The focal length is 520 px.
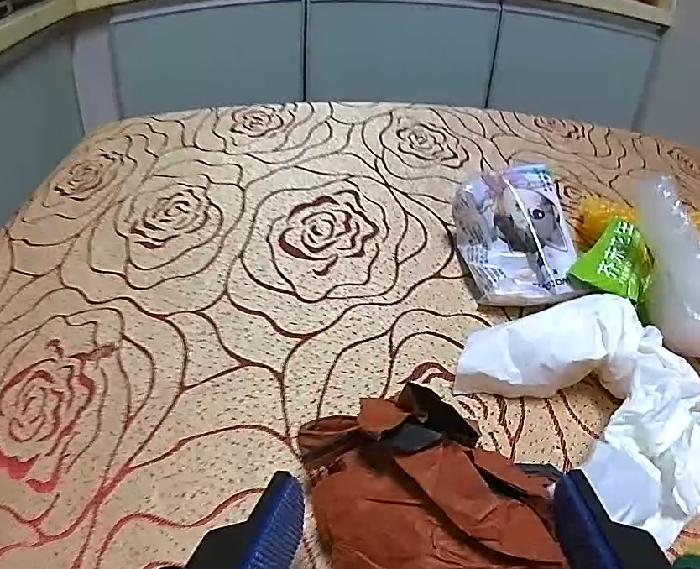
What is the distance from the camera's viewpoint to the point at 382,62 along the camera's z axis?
0.919 meters

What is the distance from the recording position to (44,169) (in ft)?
2.419

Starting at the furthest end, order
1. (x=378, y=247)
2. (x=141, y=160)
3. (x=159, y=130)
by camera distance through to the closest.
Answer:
1. (x=159, y=130)
2. (x=141, y=160)
3. (x=378, y=247)

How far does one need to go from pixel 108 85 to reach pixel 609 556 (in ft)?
3.430

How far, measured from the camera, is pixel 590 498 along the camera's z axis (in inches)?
3.53

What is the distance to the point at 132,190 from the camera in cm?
33.3

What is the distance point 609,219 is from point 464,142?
173 millimetres

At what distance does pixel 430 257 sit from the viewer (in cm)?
26.9

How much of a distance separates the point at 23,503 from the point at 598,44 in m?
1.145

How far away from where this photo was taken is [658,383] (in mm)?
156

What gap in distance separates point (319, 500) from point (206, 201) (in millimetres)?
224

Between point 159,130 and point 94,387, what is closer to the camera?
point 94,387

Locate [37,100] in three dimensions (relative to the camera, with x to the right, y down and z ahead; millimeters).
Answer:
(-511, -310, 690)

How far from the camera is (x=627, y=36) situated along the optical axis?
0.897 metres

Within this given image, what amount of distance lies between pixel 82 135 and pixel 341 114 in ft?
2.414

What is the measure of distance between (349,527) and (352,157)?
11.04 inches

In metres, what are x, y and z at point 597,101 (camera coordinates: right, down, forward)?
(0.522, -0.419, 0.996)

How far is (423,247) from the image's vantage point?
0.275 meters

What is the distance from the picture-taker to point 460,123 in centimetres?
42.0

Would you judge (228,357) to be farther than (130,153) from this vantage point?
No

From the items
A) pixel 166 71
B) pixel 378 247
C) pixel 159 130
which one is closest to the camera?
pixel 378 247

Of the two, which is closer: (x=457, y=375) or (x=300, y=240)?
(x=457, y=375)

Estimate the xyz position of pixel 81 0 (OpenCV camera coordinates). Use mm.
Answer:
(-501, -527, 747)
